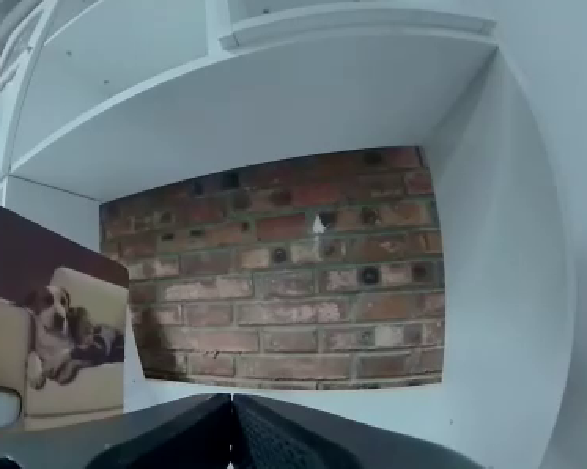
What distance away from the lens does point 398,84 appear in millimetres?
284

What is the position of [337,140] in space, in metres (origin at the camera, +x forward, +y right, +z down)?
(0.410, 0.077, -0.157)

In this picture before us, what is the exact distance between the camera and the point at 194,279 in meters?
0.493

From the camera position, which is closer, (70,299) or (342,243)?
(70,299)

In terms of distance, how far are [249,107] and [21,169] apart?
1.269ft

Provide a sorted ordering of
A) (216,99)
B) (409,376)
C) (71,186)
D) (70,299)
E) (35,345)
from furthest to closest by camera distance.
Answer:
(409,376)
(71,186)
(216,99)
(70,299)
(35,345)

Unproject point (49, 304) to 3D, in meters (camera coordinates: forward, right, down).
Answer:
(0.119, -0.189, 0.048)

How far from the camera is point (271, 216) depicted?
0.504m

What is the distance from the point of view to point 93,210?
0.433 meters

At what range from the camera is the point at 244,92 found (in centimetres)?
26.6

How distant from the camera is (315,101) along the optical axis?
305 millimetres

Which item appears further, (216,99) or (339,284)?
(339,284)

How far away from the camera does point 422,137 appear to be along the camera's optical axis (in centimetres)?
41.4

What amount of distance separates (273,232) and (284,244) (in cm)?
3.5

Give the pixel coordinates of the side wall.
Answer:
[515,307]

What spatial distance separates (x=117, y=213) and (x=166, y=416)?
2.141 feet

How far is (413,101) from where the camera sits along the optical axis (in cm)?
31.8

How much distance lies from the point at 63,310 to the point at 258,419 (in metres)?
0.185
